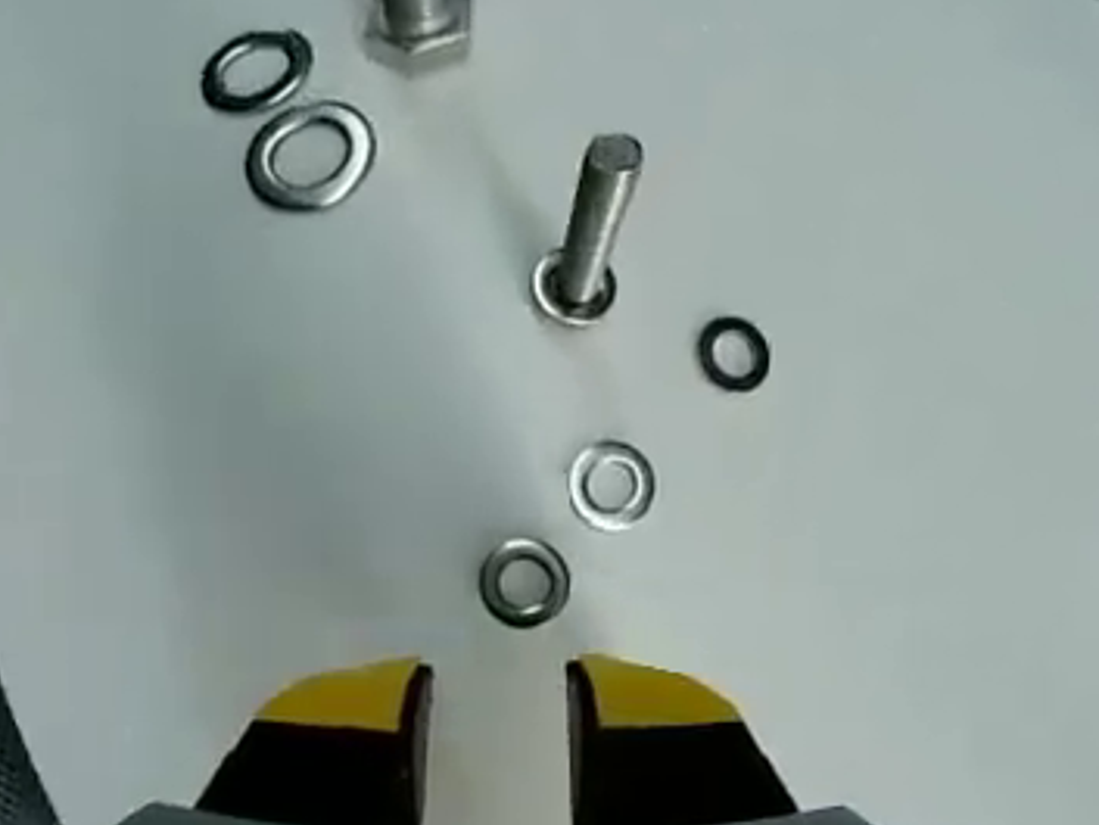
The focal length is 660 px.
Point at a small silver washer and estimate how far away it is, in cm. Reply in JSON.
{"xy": [611, 452], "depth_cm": 14.3}
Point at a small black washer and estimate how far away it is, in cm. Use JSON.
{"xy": [720, 328], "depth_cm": 15.1}
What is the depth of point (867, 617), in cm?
13.0
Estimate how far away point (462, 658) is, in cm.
13.1
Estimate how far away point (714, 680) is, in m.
0.128
